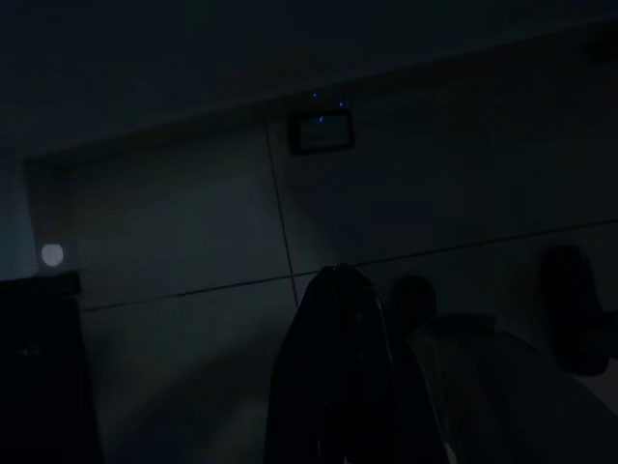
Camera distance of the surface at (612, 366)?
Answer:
about 591mm
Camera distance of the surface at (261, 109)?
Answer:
about 579mm
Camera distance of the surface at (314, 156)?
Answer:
about 626mm
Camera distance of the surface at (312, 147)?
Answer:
about 625mm
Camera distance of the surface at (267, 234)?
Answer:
about 638mm
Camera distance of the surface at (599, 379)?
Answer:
about 591mm
